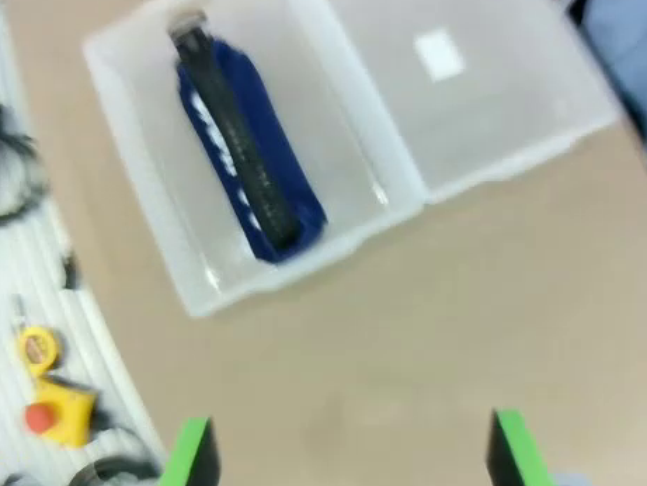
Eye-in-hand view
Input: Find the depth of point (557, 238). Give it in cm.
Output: approximately 47.5 centimeters
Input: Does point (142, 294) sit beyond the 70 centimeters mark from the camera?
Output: no
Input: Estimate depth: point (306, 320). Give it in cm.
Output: approximately 47.4 centimeters
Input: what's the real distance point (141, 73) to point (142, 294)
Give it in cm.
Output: approximately 23.3 centimeters
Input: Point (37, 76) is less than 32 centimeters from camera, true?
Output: no
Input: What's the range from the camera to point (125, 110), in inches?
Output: approximately 18.5 inches
